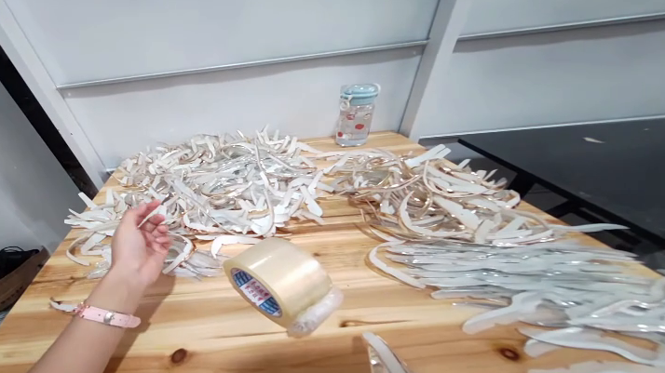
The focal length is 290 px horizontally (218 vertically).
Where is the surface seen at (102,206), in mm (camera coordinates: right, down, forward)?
(-447, 46, 475)

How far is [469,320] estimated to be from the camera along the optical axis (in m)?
0.355

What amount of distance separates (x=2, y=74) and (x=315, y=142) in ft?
4.170

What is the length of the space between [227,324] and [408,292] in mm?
217

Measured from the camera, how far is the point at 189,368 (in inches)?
9.49

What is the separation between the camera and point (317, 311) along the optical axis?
0.266 metres

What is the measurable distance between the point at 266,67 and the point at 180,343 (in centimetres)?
78.2

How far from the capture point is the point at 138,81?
0.645 metres

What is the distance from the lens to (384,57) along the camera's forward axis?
0.822 metres

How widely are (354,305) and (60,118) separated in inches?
31.55

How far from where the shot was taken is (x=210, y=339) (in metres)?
0.272

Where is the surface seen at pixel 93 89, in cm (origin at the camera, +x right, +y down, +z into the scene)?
(-56.8, -32.8, 60.8)

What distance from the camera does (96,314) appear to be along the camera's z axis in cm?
20.3

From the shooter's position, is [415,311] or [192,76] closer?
[415,311]

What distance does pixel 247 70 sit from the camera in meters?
0.734

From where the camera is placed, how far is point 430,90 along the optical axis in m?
0.845

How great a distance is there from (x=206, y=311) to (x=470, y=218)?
37.6 centimetres

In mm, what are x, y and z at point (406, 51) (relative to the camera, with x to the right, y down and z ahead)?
(146, -408, 821)

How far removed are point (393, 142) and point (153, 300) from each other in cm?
77.9
